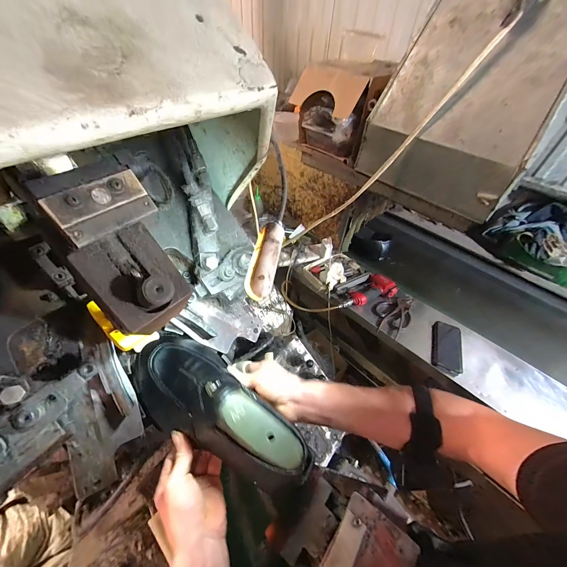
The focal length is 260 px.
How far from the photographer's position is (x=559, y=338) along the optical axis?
99.6 centimetres

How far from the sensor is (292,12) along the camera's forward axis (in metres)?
1.387

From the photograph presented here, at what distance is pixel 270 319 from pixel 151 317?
37.63 inches

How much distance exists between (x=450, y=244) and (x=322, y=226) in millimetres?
654

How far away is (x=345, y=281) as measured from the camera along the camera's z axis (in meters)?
1.031

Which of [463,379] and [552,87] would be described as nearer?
[552,87]

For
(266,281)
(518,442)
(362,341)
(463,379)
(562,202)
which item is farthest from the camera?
(362,341)

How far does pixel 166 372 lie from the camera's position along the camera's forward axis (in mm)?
378

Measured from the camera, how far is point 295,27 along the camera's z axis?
1.428 metres

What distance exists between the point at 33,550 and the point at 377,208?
1.903 m

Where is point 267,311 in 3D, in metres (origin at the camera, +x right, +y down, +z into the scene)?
(-0.071, 0.121, 1.102)

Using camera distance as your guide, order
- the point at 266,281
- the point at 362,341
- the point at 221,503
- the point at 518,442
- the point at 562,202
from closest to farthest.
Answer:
the point at 266,281 → the point at 518,442 → the point at 221,503 → the point at 562,202 → the point at 362,341

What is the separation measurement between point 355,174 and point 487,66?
400 mm

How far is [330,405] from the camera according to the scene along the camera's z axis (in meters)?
0.373

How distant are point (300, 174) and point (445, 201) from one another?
1.817 ft

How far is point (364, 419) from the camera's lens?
0.362 m

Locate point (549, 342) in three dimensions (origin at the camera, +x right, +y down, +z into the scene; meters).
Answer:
(1.044, 0.230, 1.007)

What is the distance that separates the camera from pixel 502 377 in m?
0.791

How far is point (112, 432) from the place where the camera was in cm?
36.6

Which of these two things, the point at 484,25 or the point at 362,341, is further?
the point at 362,341

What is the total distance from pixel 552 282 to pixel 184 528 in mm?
1479

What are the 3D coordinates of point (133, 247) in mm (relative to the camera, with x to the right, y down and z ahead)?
(-97, -23, 166)

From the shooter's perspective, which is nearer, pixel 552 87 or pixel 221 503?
pixel 221 503
